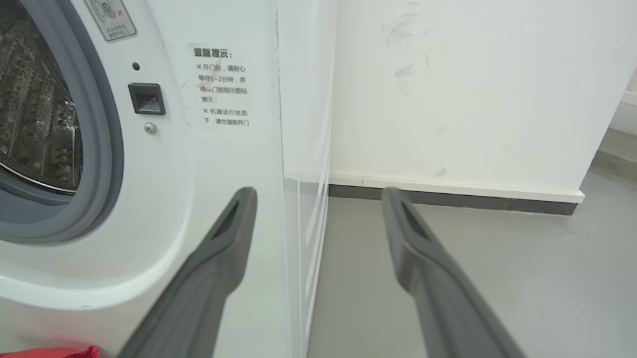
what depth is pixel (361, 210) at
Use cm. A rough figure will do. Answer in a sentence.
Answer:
From where the picture was taken, pixel (361, 210) is about 92 centimetres away.
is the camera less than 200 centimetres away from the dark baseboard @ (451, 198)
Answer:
yep
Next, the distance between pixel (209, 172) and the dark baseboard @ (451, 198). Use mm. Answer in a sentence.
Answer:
The distance of pixel (209, 172) from the dark baseboard @ (451, 198) is about 827 millimetres.
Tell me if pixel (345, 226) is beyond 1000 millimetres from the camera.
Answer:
nope
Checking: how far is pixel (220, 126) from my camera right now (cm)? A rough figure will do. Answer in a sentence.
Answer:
In this image, the depth of pixel (220, 126) is roughly 21 centimetres.
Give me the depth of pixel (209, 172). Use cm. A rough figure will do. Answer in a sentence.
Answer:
The distance from the camera to pixel (209, 172) is 23 centimetres.
